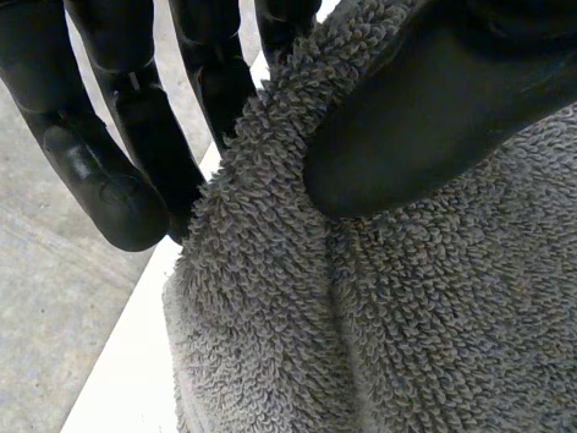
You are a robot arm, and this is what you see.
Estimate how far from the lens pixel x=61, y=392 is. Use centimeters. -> ~55.1 cm
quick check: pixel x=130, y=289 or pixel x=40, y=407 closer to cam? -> pixel x=40, y=407
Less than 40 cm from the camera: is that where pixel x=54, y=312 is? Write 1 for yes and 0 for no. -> 0
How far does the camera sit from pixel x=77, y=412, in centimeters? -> ~53.8 cm
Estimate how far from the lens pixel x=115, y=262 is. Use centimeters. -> ~61.7 cm
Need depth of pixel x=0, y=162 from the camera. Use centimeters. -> ~54.8 cm
